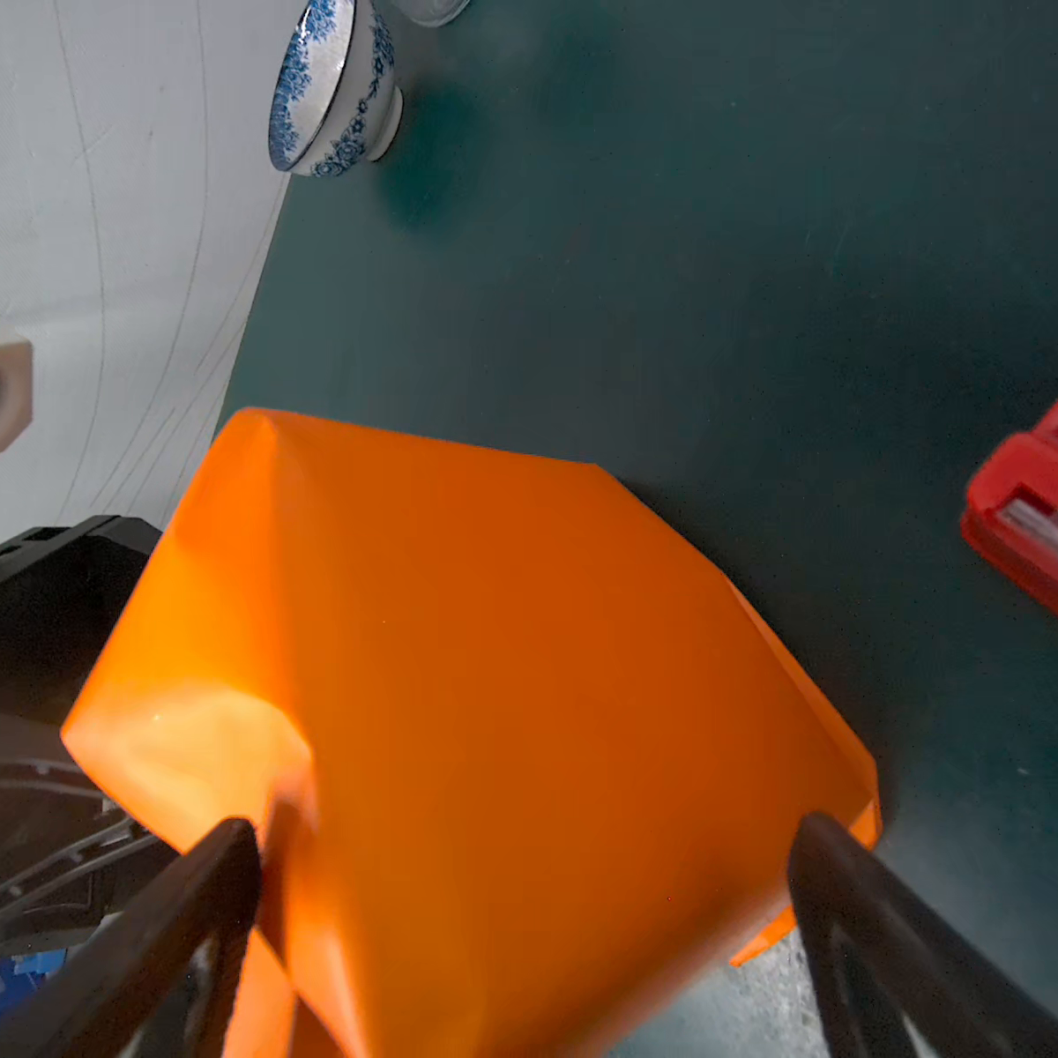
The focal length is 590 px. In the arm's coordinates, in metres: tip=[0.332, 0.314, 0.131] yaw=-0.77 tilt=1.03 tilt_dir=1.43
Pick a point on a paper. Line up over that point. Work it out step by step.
Paper: pixel (473, 686)
Where the gripper would land: (535, 844)
Offset right in the image ~ -0.016 m
Offset up in the image ~ 0.024 m
Image right, in the arm's axes = (cos(yaw), sin(yaw)) = (cos(-0.77), sin(-0.77)) = (0.718, -0.696)
Image up, in the arm's axes = (-sin(yaw), cos(yaw)) = (0.696, 0.718)
Move = offset right * image right + offset up * image up = -0.016 * (0.718, -0.696) + 0.024 * (0.696, 0.718) = (0.005, 0.028) m
Target = tip + move = (0.332, 0.314) + (0.005, 0.028) = (0.337, 0.342) m
Distance to move = sqrt(0.005**2 + 0.028**2) = 0.028 m
Lined up before moving (within 0.02 m)? 0.028 >= 0.02, so no
